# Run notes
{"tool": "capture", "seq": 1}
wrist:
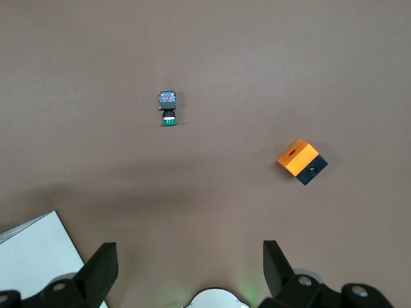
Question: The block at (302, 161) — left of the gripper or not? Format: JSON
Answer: {"estimate": false}

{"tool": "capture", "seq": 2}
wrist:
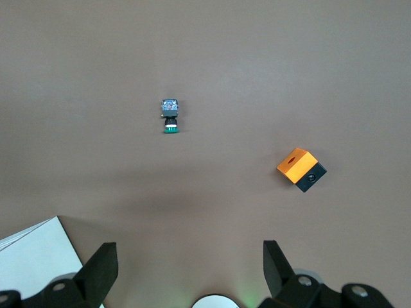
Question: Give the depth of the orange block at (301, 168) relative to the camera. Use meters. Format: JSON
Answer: {"estimate_m": 0.551}

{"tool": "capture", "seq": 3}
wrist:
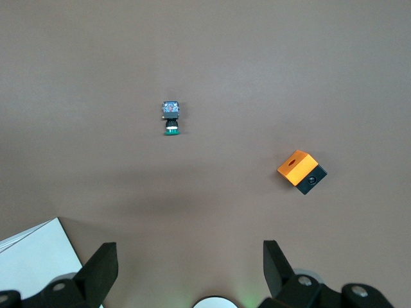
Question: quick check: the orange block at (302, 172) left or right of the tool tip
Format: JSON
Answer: {"estimate": "right"}

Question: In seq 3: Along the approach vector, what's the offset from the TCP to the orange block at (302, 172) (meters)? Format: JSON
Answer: {"estimate_m": 0.386}

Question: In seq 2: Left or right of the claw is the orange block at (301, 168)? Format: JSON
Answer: {"estimate": "right"}

